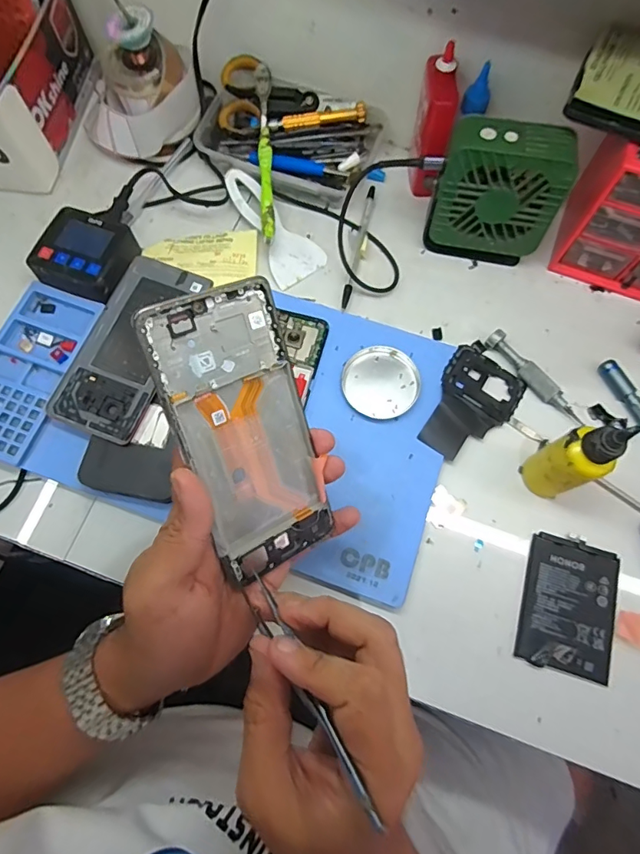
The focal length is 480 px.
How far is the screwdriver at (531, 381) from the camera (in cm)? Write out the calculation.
Edges: (490, 334), (582, 425)
Actual span across the line of sight ≈ 11.0 cm
Span in the image = √((582 - 490)² + (425 - 334)²) = 129 px
Distance from the camera = focal length · actual span / span in the image = 480 · 11.0 / 129 = 40.9 cm
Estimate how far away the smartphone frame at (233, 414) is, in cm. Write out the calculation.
Edges: (196, 295), (290, 559)
Actual span across the line of sight ≈ 15.7 cm
Span in the image = √((290 - 196)² + (559 - 295)²) = 280 px
Distance from the camera = focal length · actual span / span in the image = 480 · 15.7 / 280 = 26.9 cm
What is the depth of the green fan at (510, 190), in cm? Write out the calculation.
Edges: (520, 121), (486, 262)
Actual span across the line of sight ≈ 12.3 cm
Span in the image = √((520 - 486)² + (262 - 121)²) = 145 px
Distance from the camera = focal length · actual span / span in the image = 480 · 12.3 / 145 = 40.7 cm
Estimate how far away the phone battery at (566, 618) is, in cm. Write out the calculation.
Edges: (580, 540), (560, 671)
Actual span across the line of sight ≈ 9.8 cm
Span in the image = √((580 - 560)² + (671 - 540)²) = 133 px
Distance from the camera = focal length · actual span / span in the image = 480 · 9.8 / 133 = 35.4 cm
